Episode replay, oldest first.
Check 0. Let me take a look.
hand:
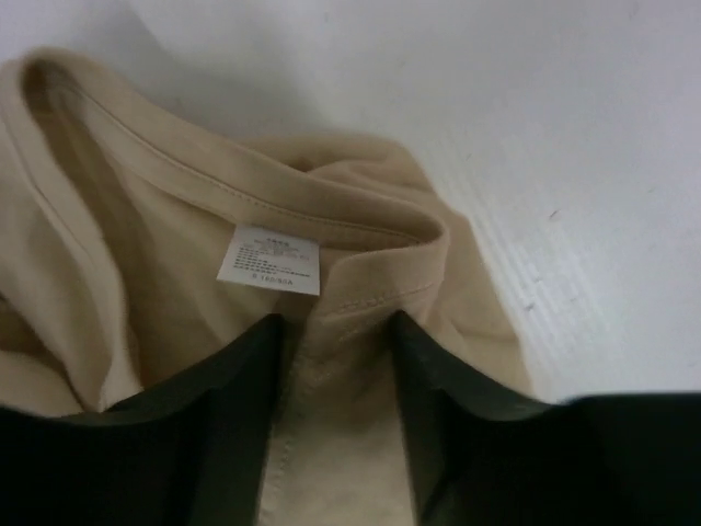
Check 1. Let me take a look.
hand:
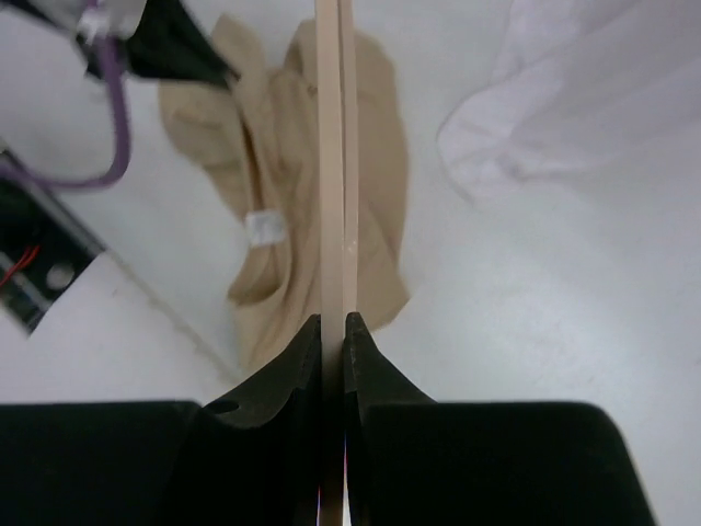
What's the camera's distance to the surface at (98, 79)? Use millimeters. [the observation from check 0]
147

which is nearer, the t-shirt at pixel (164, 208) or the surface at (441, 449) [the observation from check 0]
surface at (441, 449)

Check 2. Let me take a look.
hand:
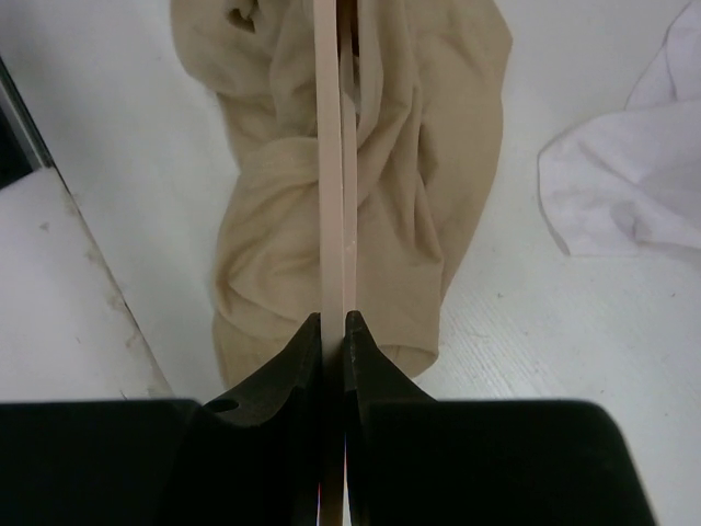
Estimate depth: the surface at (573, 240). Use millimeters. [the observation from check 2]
331

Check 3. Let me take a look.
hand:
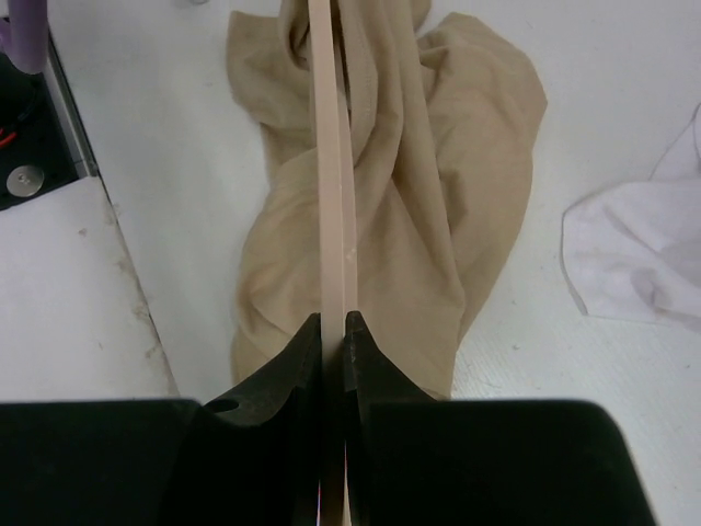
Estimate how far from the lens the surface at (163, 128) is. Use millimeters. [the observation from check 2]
356

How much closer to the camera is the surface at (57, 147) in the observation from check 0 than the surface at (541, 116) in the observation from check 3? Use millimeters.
205

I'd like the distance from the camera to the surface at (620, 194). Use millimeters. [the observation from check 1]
448

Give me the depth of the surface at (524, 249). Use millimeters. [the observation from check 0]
190

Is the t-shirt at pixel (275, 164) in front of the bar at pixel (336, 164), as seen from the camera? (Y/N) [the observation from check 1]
N

